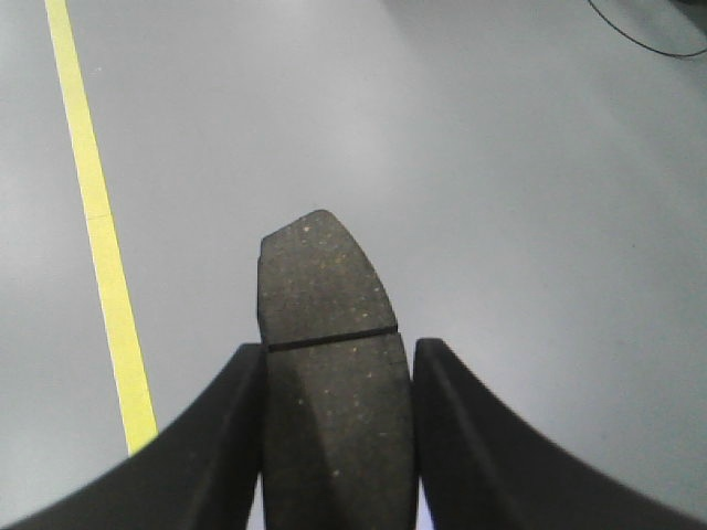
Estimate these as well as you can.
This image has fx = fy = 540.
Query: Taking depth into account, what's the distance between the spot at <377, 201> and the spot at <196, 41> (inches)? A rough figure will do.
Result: Approximately 30 in.
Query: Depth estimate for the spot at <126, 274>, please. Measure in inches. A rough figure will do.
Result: Depth: 47 in.
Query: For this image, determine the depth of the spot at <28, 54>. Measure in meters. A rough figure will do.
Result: Roughly 1.53 m.
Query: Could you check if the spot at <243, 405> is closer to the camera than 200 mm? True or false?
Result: true
